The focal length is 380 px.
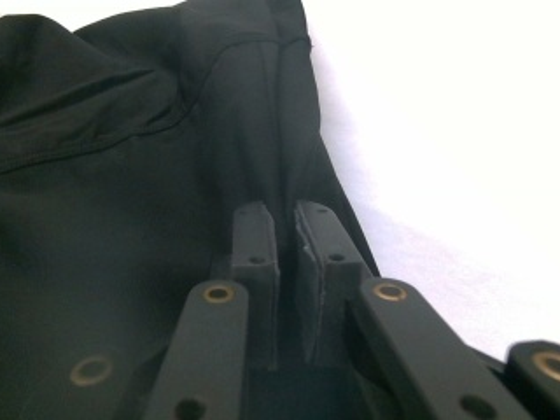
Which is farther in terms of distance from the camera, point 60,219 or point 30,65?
point 30,65

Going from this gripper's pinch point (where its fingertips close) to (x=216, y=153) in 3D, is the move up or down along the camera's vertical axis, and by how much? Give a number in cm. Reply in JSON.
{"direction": "up", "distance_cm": 3.3}

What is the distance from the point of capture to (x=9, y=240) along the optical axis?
15.9 cm

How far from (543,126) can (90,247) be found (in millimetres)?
199

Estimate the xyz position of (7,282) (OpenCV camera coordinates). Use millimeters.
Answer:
(-116, 31, 151)

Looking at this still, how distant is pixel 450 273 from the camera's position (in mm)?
145

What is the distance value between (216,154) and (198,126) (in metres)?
0.024

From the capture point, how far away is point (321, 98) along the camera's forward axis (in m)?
0.193

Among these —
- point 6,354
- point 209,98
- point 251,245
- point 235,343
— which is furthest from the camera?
point 209,98

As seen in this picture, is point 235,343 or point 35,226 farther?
point 35,226

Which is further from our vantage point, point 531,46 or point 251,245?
point 531,46

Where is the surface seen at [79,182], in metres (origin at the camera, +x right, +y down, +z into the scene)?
(-0.095, -0.013, 0.171)

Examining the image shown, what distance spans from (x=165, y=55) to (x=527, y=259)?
0.616 feet

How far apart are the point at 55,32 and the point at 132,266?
15.5 cm

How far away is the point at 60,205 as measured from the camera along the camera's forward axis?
6.51 inches

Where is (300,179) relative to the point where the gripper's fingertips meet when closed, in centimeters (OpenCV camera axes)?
(0.8, -1.9, 2.0)

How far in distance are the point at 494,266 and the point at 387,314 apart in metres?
0.099

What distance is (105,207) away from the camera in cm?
16.4

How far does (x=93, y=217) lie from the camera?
162 millimetres

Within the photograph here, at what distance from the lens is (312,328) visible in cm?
8.5

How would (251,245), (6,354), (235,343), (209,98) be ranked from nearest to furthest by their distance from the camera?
(235,343)
(251,245)
(6,354)
(209,98)

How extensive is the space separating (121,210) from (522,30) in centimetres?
21.3

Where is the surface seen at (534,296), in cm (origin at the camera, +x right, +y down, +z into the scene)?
(8.8, 3.0, 13.9)

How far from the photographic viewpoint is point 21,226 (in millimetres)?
161

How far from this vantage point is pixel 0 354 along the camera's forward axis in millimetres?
132

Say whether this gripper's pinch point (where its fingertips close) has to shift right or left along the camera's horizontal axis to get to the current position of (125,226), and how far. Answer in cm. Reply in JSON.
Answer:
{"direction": "left", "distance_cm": 6.6}

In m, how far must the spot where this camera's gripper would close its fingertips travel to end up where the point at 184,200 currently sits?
0.066
